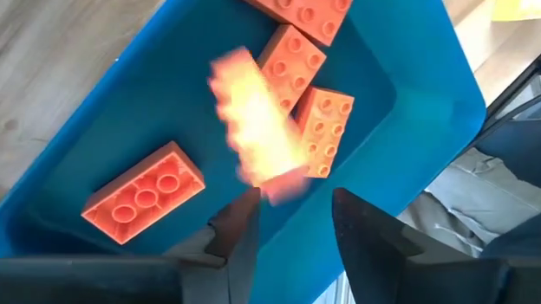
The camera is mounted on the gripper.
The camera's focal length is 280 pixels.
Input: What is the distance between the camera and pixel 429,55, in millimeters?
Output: 172
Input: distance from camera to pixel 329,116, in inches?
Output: 7.5
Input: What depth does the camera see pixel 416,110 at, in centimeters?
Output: 22.1
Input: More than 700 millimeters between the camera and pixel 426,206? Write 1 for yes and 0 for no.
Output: 0
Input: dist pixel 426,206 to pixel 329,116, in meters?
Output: 0.209
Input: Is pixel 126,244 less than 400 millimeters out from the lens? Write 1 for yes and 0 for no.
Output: 1
